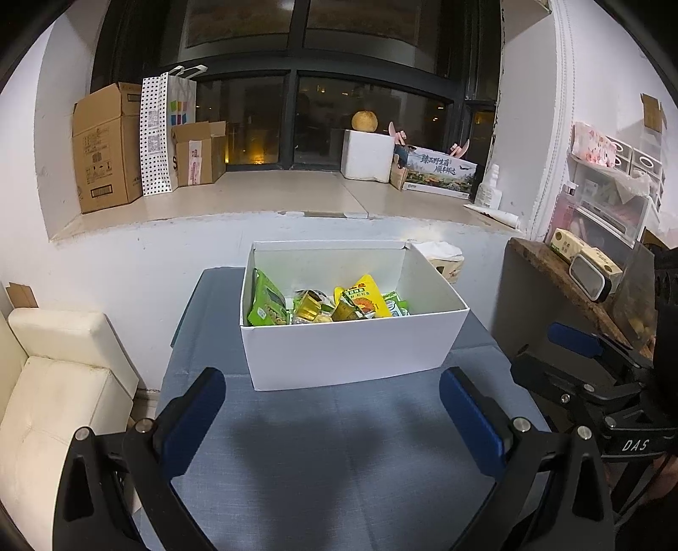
The 3D distance between the spot at (398,265) and the grey-blue table at (339,458) comes to 0.361 meters.
Between the white open box at (352,352) and the yellow bag at (367,297), the one that lies farther from the camera is the yellow bag.
The spot at (220,237) lies at roughly 0.522 meters from the camera.
The estimated depth of the green bag at (267,303) from the camera is 0.377 meters.
The white open box at (352,352) and the yellow bag at (367,297) are 0.171 meters apart.
Of the spot at (419,418) and the grey-blue table at (339,458), the camera is closer to the grey-blue table at (339,458).
Comparing the spot at (259,413) with the spot at (192,282), the object at greater depth is the spot at (192,282).
